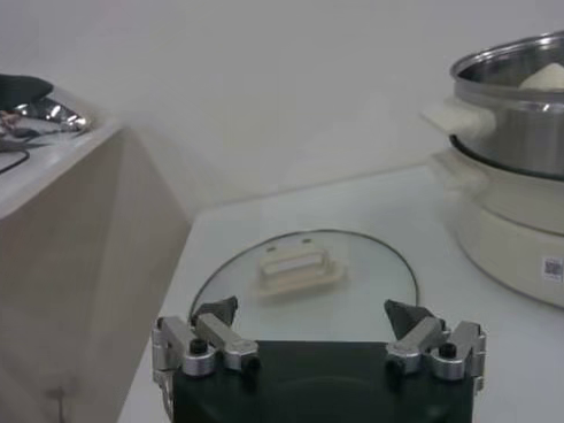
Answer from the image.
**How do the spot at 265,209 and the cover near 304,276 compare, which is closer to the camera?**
The cover near 304,276.

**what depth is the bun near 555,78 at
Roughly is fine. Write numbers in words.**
Four hundred six millimetres.

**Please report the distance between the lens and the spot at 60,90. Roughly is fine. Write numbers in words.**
Six hundred twenty-nine millimetres.

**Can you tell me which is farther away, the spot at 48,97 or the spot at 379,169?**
The spot at 379,169.

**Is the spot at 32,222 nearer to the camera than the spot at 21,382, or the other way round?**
The spot at 32,222.

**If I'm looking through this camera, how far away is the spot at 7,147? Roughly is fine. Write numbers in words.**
Five hundred ninety-six millimetres.

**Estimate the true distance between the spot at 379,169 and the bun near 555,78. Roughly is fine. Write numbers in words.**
Three hundred forty millimetres.

